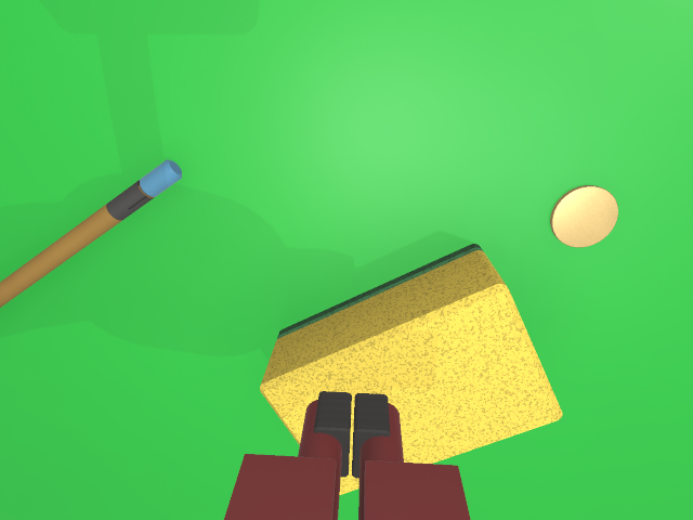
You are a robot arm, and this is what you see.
Compute the depth of the sponge seen at 421,360 in camera coordinates. (Unit: m) 0.142 m
Compute the depth of the coin seen at 584,216 in camera coordinates. (Unit: m) 0.158 m
Compute the depth of the pen seen at 90,229 in camera coordinates. (Unit: m) 0.163 m
Compute the depth of the spot at pixel 99,258 in camera coordinates. (Unit: m) 0.176 m
Compute the depth of the spot at pixel 60,117 in camera coordinates. (Unit: m) 0.156 m
Compute the depth of the spot at pixel 607,33 in camera coordinates. (Unit: m) 0.138 m
Say the depth of the spot at pixel 287,421. (Unit: m) 0.154 m
What depth does the camera see the spot at pixel 521,221 at, in m? 0.162 m
